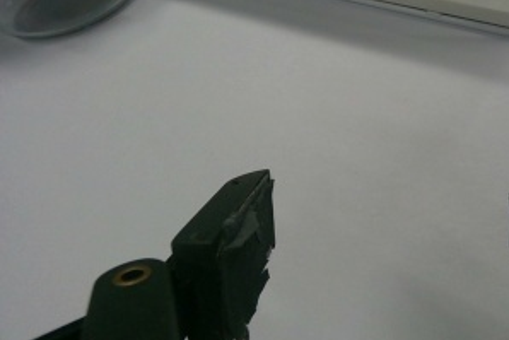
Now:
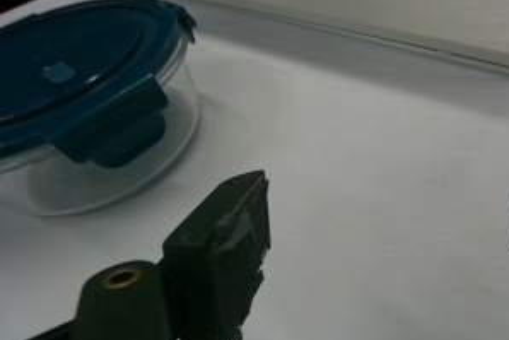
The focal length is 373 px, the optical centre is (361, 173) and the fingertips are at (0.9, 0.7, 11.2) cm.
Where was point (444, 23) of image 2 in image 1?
out of view
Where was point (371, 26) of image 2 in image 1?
out of view
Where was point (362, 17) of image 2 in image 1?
out of view
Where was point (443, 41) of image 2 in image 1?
[431, 0]
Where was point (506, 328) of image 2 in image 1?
[500, 304]
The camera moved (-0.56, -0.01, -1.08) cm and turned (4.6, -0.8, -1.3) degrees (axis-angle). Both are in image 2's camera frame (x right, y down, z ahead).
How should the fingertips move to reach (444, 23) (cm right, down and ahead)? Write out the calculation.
Same point in image 1: out of view, so can't triangulate
Depth by eye ≈ 27.3 cm
Right of the camera = (x - centre x) · depth / focal length = (444 - 361) · 27.3 / 373 = 6.1 cm
Down from the camera = (y - centre y) · depth / focal length = (23 - 173) · 27.3 / 373 = -11.0 cm
Offset = (right, down, depth) - fingertips = (6.1, -11.0, 27.3) - (0.9, 0.7, 11.2) = (5.2, -11.7, 16.1) cm
Between the fingers? no
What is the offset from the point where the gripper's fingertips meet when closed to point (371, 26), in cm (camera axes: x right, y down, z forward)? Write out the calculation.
Same point in image 1: out of view, so can't triangulate
Depth by eye ≈ 28.5 cm
Right of the camera = (x - centre x) · depth / focal length = (371 - 361) · 28.5 / 373 = 0.8 cm
Down from the camera = (y - centre y) · depth / focal length = (26 - 173) · 28.5 / 373 = -11.2 cm
Offset = (right, down, depth) - fingertips = (0.8, -11.2, 28.5) - (0.9, 0.7, 11.2) = (-0.1, -11.9, 17.3) cm
Between the fingers? no
